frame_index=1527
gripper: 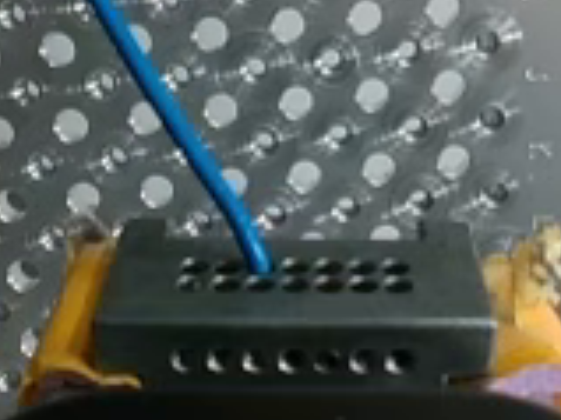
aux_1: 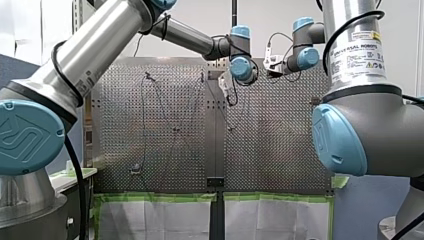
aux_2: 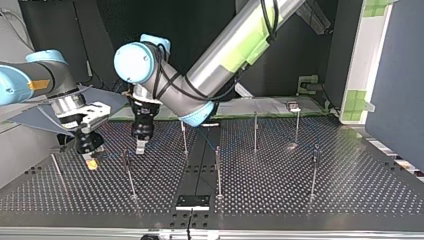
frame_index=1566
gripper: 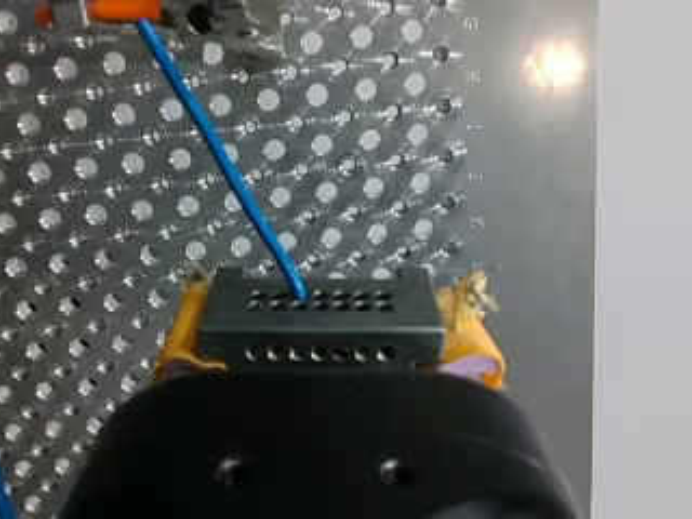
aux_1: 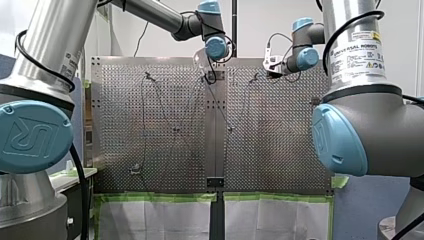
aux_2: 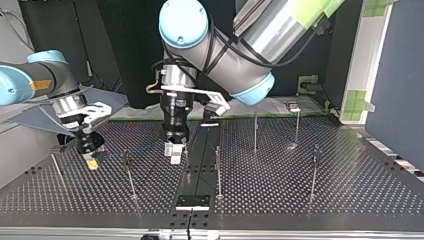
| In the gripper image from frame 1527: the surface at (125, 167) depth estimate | 29 centimetres |
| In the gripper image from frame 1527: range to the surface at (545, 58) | 28 centimetres |
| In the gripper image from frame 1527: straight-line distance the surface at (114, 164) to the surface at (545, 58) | 12 centimetres |
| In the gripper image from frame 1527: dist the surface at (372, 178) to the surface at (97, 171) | 7 centimetres |
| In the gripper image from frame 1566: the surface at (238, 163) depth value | 27 centimetres |
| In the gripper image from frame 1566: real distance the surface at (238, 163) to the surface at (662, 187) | 19 centimetres |
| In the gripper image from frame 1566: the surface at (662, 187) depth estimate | 29 centimetres |
